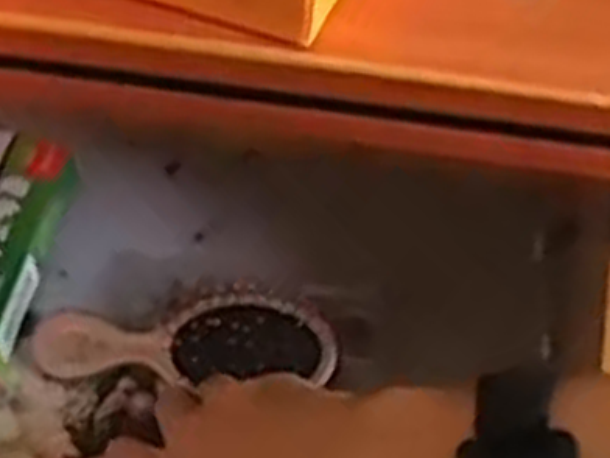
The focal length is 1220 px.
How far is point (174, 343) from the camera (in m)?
0.526
